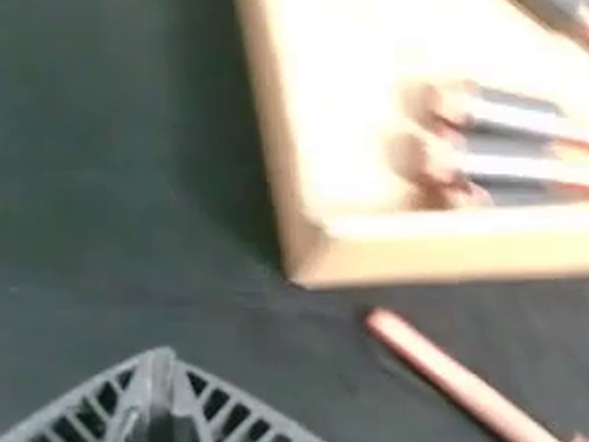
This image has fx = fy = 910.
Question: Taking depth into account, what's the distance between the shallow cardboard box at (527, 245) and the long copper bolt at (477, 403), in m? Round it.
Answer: Roughly 0.05 m.

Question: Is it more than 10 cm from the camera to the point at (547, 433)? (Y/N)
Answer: Y

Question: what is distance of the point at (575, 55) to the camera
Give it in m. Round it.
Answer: Approximately 0.33 m.

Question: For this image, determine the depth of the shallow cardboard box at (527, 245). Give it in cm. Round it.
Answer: Roughly 26 cm from the viewpoint.

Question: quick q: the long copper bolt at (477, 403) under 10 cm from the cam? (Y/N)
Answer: N

